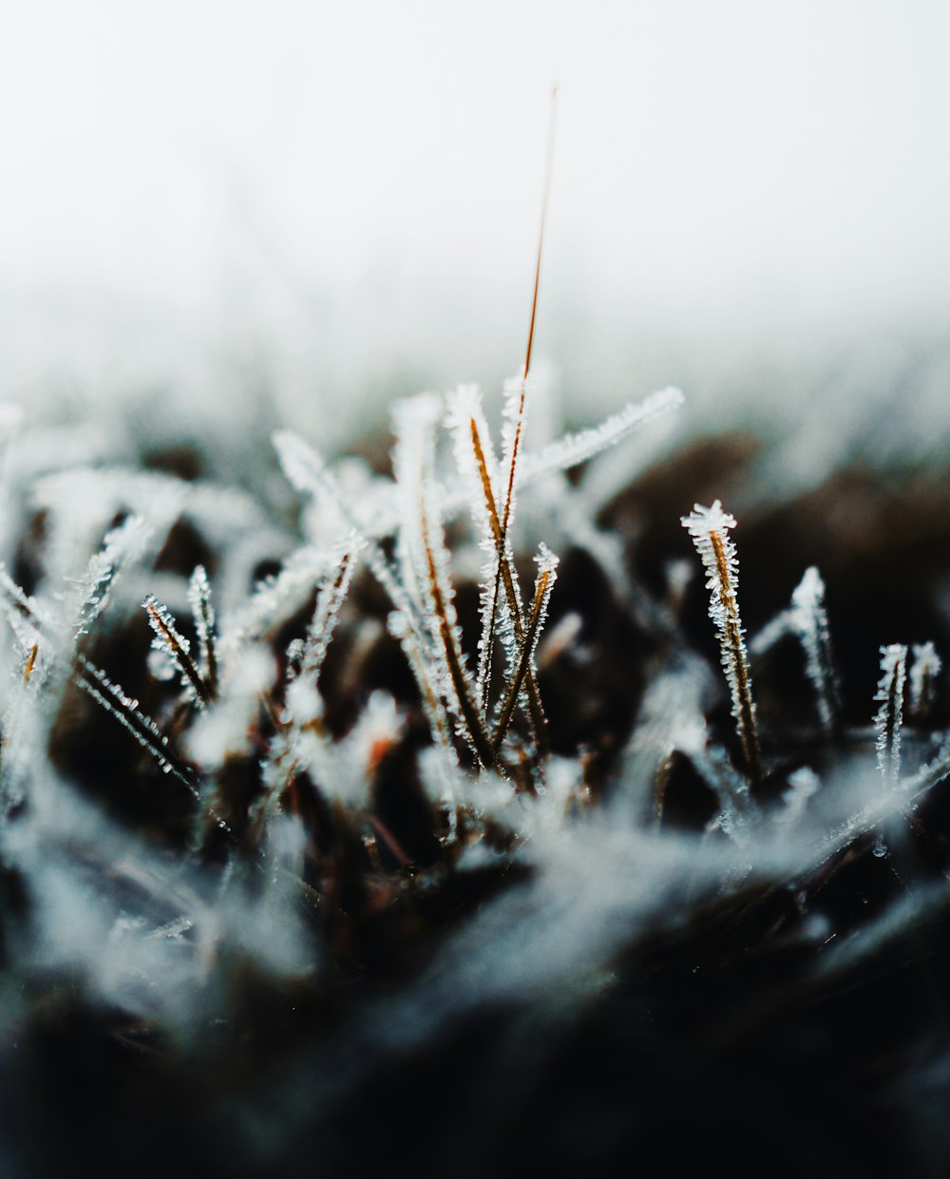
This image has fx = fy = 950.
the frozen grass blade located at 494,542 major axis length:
36 millimeters
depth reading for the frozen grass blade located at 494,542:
93 millimeters
